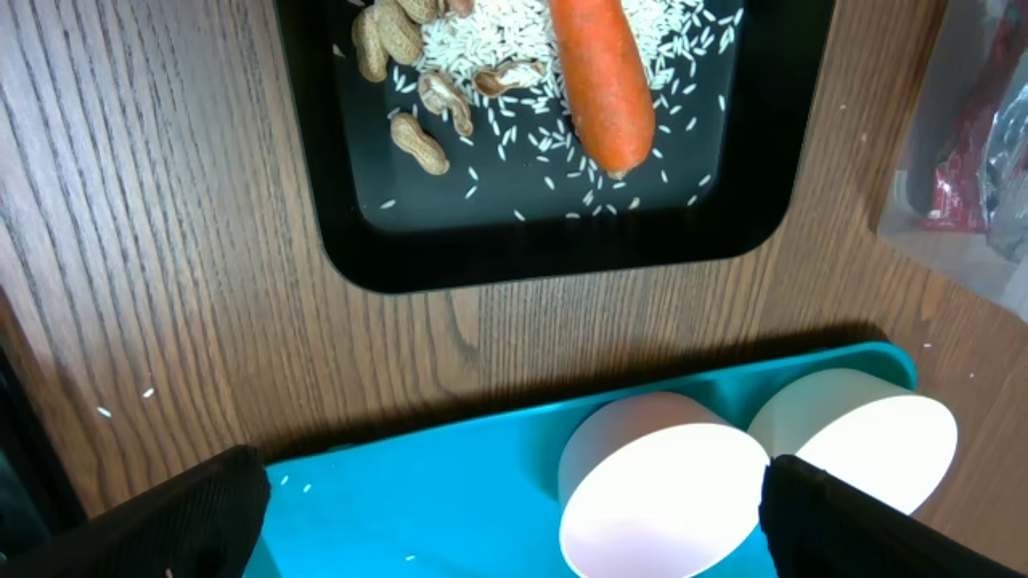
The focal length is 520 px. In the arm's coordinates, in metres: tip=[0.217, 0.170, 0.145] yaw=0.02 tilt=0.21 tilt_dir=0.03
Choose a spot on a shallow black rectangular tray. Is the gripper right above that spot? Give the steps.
Shallow black rectangular tray: at (444, 243)
Spot straight below the gripper: (441, 219)
Error right in the image ≈ 0.001 m
Error up in the image ≈ -0.010 m
Image right, in the arm's axes = (cos(yaw), sin(yaw)) = (cos(0.02), sin(0.02)) = (1.000, 0.020)
Image up, in the arm's axes = (-sin(yaw), cos(yaw)) = (-0.020, 1.000)
Move = error right × image right + error up × image up = 0.001 × (1.000, 0.020) + (-0.010) × (-0.020, 1.000) = (0.001, -0.010) m
Goal = tip + move = (0.217, 0.170) + (0.001, -0.010) = (0.218, 0.160) m
Length of the move = √(0.001² + (-0.010)²) = 0.010 m
Lined up (within 0.02 m)? 0.010 < 0.02, so yes
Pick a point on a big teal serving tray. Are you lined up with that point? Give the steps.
Big teal serving tray: at (423, 504)
Spot straight below the gripper: (441, 219)
Error right in the image ≈ -0.019 m
Error up in the image ≈ -0.172 m
Image right, in the arm's axes = (cos(yaw), sin(yaw)) = (cos(0.02), sin(0.02)) = (1.000, 0.020)
Image up, in the arm's axes = (-sin(yaw), cos(yaw)) = (-0.020, 1.000)
Move = error right × image right + error up × image up = -0.019 × (1.000, 0.020) + (-0.172) × (-0.020, 1.000) = (-0.016, -0.172) m
Goal = tip + move = (0.217, 0.170) + (-0.016, -0.172) = (0.201, -0.002) m
Length of the move = √((-0.016)² + (-0.172)²) = 0.173 m
Lined up (within 0.02 m)? 0.173 ≥ 0.02, so no
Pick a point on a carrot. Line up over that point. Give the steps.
Carrot: at (604, 74)
Spot straight below the gripper: (441, 219)
Error right in the image ≈ 0.059 m
Error up in the image ≈ 0.061 m
Image right, in the arm's axes = (cos(yaw), sin(yaw)) = (cos(0.02), sin(0.02)) = (1.000, 0.020)
Image up, in the arm's axes = (-sin(yaw), cos(yaw)) = (-0.020, 1.000)
Move = error right × image right + error up × image up = 0.059 × (1.000, 0.020) + 0.061 × (-0.020, 1.000) = (0.058, 0.062) m
Goal = tip + move = (0.217, 0.170) + (0.058, 0.062) = (0.275, 0.232) m
Length of the move = √(0.058² + 0.062²) = 0.085 m
Lined up already (within 0.02 m)? 0.085 ≥ 0.02, so no
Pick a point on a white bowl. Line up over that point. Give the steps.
White bowl: at (872, 432)
Spot straight below the gripper: (441, 219)
Error right in the image ≈ 0.224 m
Error up in the image ≈ -0.118 m
Image right, in the arm's axes = (cos(yaw), sin(yaw)) = (cos(0.02), sin(0.02)) = (1.000, 0.020)
Image up, in the arm's axes = (-sin(yaw), cos(yaw)) = (-0.020, 1.000)
Move = error right × image right + error up × image up = 0.224 × (1.000, 0.020) + (-0.118) × (-0.020, 1.000) = (0.226, -0.114) m
Goal = tip + move = (0.217, 0.170) + (0.226, -0.114) = (0.443, 0.056) m
Length of the move = √(0.226² + (-0.114)²) = 0.253 m
Lined up already (within 0.02 m)? 0.253 ≥ 0.02, so no
